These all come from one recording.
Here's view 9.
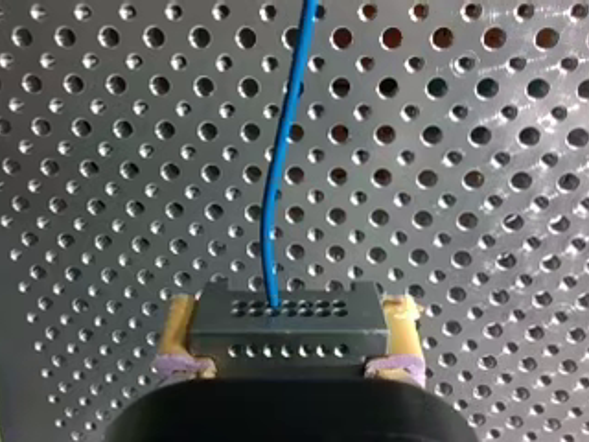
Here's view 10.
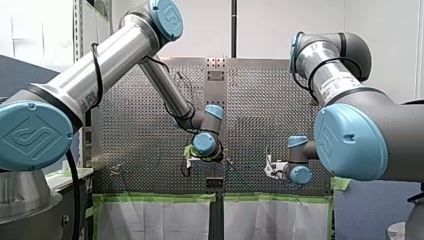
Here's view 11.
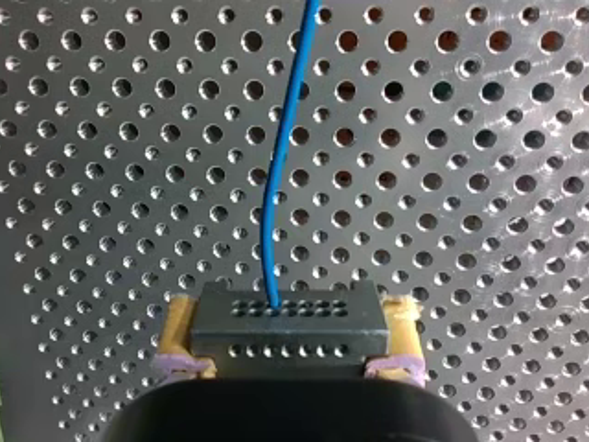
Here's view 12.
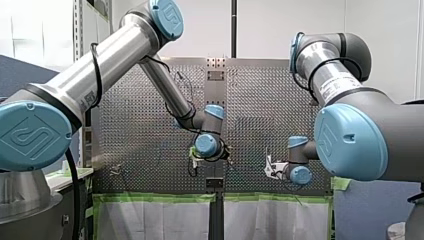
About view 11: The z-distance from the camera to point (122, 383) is 332 mm.
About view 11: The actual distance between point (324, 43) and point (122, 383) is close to 229 mm.
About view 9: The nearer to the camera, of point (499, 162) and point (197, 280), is point (499, 162).
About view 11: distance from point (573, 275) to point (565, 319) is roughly 28 mm
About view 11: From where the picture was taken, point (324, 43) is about 241 mm away.
